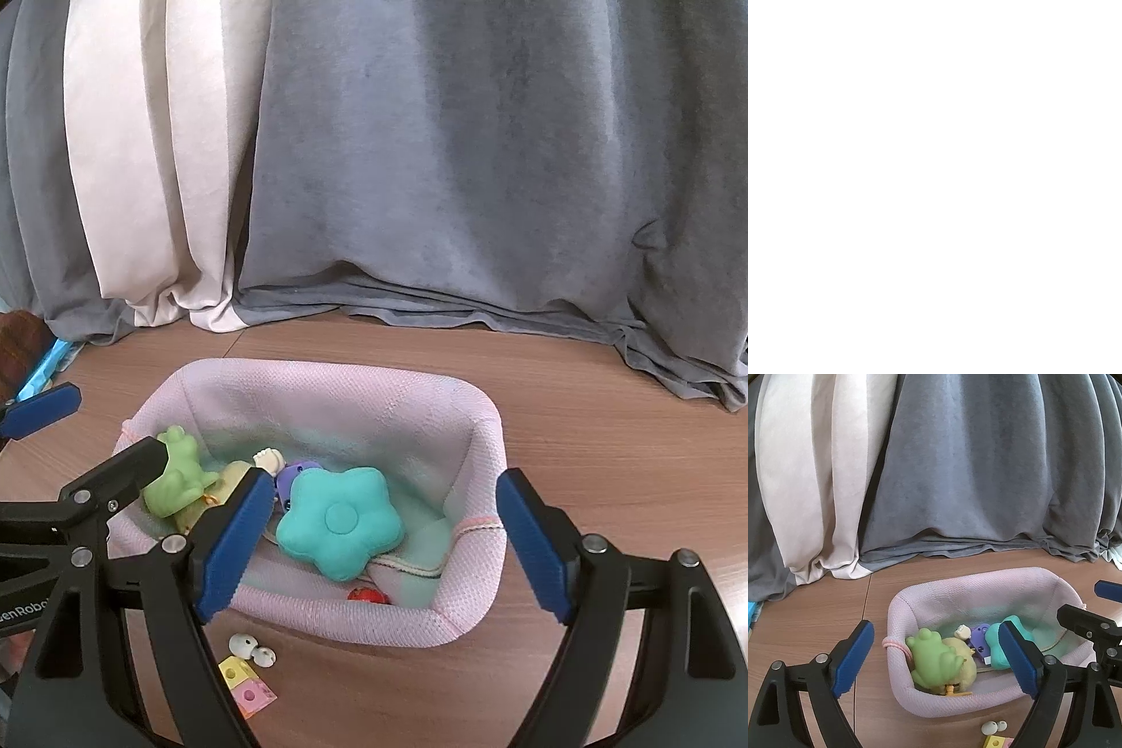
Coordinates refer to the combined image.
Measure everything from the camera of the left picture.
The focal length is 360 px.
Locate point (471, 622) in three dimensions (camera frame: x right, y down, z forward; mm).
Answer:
(39, 102, 115)

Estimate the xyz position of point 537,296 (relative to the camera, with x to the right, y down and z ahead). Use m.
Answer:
(0.195, -0.093, 0.385)

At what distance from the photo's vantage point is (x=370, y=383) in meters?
0.208

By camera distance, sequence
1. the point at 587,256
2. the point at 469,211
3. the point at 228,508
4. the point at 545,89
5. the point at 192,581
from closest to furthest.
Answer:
the point at 192,581 → the point at 228,508 → the point at 545,89 → the point at 587,256 → the point at 469,211

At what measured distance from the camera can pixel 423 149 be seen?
317 mm

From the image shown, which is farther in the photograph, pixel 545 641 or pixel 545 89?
pixel 545 89

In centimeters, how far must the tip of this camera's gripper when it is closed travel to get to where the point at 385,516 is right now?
9.4

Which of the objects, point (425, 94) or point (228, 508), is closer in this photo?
point (228, 508)

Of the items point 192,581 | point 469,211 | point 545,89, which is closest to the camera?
point 192,581

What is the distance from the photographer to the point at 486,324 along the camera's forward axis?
44.2 cm

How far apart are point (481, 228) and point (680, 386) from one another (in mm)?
311

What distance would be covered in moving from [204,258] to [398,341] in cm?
27.4

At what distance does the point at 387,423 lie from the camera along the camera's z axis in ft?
0.681

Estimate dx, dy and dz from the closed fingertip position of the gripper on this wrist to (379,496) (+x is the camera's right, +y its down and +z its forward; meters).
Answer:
(-0.002, 0.040, 0.085)

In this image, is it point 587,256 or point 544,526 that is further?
point 587,256

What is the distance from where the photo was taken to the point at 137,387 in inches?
15.73

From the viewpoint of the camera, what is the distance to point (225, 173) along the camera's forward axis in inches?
12.65

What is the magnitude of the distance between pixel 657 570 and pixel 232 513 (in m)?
0.113

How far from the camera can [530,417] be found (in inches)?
12.65

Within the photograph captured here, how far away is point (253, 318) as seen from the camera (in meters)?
0.474

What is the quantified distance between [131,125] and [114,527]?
0.406 metres

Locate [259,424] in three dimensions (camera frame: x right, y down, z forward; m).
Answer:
(-0.082, 0.036, 0.241)

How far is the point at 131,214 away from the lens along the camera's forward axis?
1.065 ft

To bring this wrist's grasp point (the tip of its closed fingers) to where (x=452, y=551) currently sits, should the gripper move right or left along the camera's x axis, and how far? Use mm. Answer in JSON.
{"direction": "right", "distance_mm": 29}

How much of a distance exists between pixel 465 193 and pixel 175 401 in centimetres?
34.9

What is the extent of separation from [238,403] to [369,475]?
0.336 ft

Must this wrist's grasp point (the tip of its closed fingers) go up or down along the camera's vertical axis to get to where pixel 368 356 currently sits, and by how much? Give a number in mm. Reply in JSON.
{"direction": "up", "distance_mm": 57}
